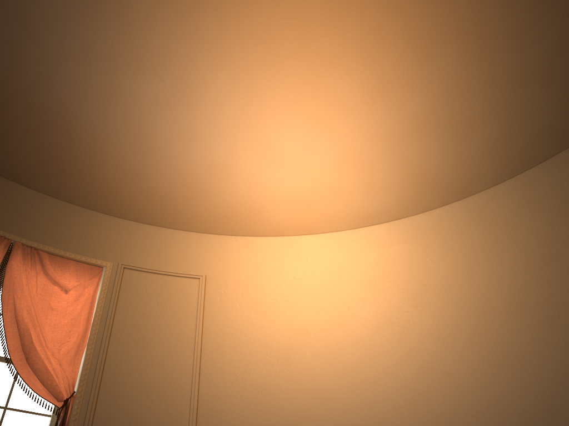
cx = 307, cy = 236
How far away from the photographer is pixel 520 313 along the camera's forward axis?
11.9 ft

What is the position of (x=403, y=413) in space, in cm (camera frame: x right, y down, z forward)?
(67, 125, 346)

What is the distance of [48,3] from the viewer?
2.91m

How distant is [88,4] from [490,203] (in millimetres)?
3384

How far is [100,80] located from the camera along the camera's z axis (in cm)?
330

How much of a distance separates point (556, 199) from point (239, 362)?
111 inches

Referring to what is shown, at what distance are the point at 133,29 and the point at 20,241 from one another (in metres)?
1.78

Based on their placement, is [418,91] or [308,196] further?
[308,196]

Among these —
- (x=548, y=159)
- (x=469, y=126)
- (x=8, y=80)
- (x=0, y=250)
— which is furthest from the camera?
(x=548, y=159)

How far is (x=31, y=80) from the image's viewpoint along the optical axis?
3257 mm

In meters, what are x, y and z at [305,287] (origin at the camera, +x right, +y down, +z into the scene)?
(-0.02, 0.44, 4.25)

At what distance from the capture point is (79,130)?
11.7ft

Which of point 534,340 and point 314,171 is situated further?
point 314,171

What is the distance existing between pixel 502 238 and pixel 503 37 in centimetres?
157

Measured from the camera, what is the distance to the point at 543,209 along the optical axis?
398 centimetres

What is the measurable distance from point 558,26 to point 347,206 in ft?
6.76

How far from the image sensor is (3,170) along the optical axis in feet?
12.4

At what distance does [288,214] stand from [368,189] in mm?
741

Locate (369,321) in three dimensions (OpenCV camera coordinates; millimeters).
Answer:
(499, 696, 3971)

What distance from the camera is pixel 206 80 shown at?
3.37 metres

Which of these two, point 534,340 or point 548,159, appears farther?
point 548,159

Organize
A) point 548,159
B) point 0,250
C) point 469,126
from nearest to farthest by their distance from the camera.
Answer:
point 0,250
point 469,126
point 548,159

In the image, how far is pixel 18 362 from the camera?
124 inches
